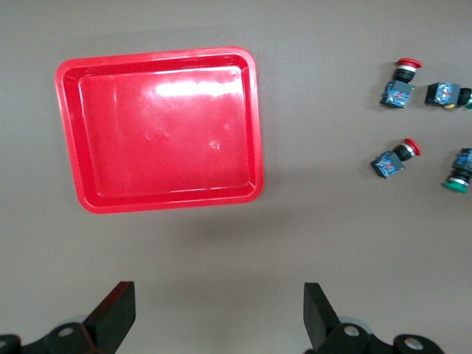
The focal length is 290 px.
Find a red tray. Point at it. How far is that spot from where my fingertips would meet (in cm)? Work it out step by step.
Where the fingertips would meet: pixel (220, 288), depth ≈ 16.4 cm
Red tray: pixel (163, 130), depth ≈ 51.1 cm
Forward = object depth − fingertip depth = 51.1 − 16.4 = 34.7 cm
Right of the fingertips ≈ -12.4 cm
Down from the fingertips ≈ -15.0 cm
Total distance = √(forward² + right² + down²) = √(34.7² + (-12.4)² + (-15.0)²) = 39.8 cm
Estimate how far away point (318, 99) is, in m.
0.51
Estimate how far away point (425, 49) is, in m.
0.49
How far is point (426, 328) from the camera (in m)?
0.60
